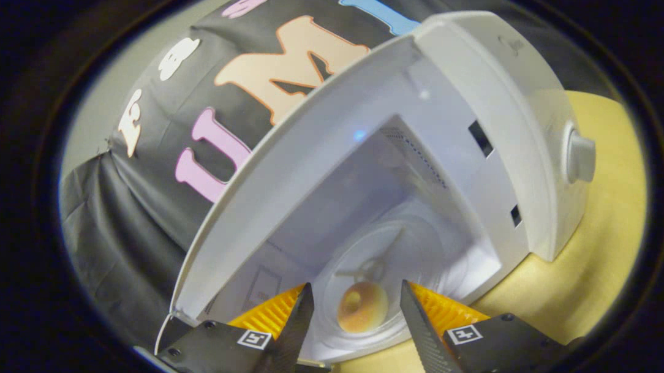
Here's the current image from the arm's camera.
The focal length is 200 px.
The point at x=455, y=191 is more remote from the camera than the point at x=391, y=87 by 32 mm.
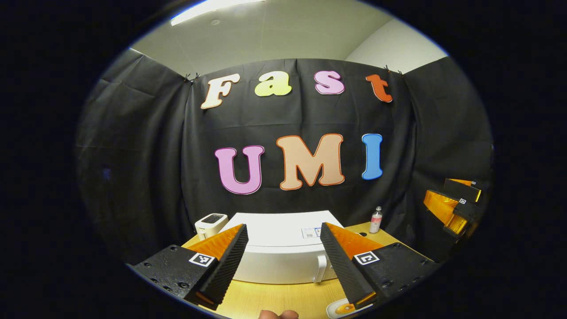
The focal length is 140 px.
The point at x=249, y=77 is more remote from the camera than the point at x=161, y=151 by 146 mm.
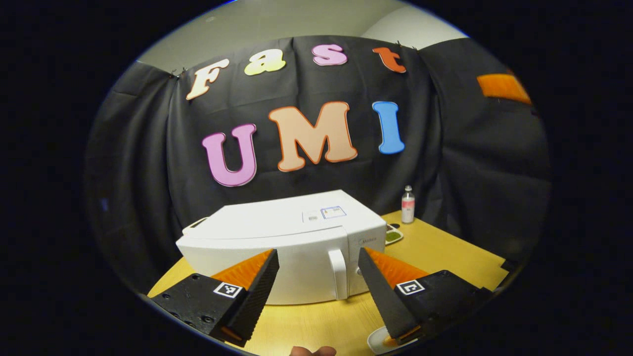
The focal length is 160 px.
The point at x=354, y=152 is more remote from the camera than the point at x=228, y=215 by 335 mm.
